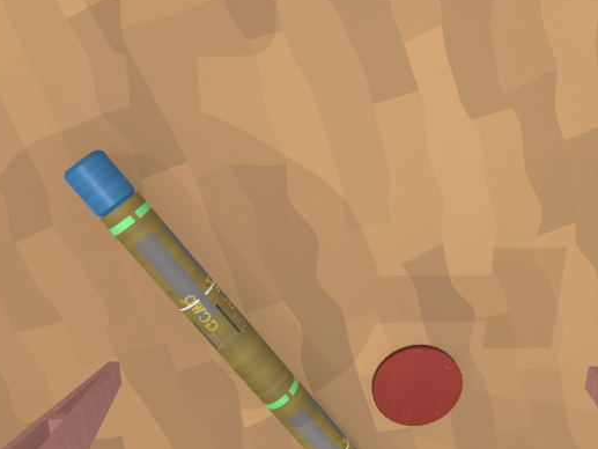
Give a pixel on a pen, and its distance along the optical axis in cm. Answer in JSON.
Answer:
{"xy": [219, 321], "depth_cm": 13.0}

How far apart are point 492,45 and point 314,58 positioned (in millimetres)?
40

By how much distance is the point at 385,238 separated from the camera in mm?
135

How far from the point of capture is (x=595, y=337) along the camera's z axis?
0.475ft

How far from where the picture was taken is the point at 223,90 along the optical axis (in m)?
0.124

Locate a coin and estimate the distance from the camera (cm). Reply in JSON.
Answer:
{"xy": [416, 385], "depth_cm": 14.6}

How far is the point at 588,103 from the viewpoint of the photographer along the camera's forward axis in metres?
0.126

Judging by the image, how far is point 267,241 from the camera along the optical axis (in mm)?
135

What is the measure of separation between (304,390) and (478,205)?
65 millimetres

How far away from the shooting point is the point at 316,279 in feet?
0.454

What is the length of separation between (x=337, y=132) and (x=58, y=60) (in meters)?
0.063

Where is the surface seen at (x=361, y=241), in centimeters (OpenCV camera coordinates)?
(1.6, 0.4, 13.6)

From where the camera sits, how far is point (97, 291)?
13.8 cm

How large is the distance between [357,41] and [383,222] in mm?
43

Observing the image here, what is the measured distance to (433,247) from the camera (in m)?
0.136

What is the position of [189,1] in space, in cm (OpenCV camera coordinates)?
(-2.3, -4.8, 11.9)
